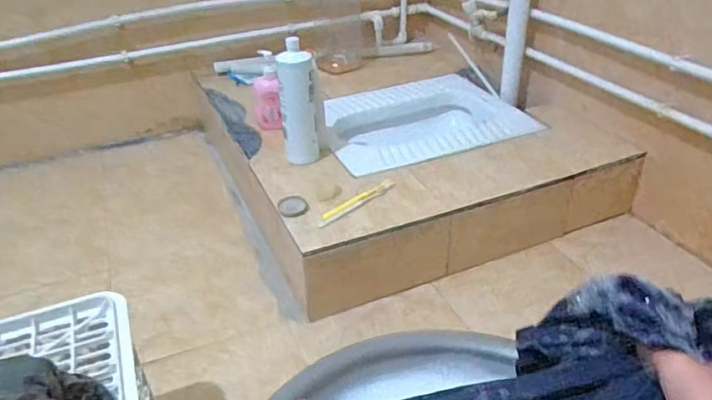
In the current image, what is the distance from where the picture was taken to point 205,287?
1.12 meters

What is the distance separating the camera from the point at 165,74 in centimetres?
170.9

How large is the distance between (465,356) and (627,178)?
0.75 metres

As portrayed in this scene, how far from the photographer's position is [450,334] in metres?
0.78

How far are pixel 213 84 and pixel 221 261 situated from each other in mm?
724

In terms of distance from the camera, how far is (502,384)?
1.234 feet

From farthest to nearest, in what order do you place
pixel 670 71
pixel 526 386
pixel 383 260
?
1. pixel 670 71
2. pixel 383 260
3. pixel 526 386

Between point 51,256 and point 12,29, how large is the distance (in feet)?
2.45

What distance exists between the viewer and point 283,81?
3.677 ft

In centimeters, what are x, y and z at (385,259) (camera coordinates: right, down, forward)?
(5.6, 11.2, 102.0)

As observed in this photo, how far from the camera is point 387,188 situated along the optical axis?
43.33 inches

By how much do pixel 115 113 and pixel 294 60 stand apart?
88.9cm

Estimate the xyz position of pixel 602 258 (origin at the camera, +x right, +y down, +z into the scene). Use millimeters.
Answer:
(525, 124, 1162)

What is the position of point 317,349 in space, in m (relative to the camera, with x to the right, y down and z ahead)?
(-0.070, 0.268, 0.978)

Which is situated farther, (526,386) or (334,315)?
(334,315)

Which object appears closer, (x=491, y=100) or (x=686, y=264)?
(x=686, y=264)

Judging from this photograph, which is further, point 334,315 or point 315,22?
point 315,22

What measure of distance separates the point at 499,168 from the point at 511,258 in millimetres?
206

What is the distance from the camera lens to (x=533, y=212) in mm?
1180

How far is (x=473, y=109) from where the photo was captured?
5.008ft

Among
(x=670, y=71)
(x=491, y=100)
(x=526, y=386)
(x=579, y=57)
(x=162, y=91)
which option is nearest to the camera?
(x=526, y=386)

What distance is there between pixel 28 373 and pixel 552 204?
1011 millimetres

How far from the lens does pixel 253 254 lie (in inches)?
47.59
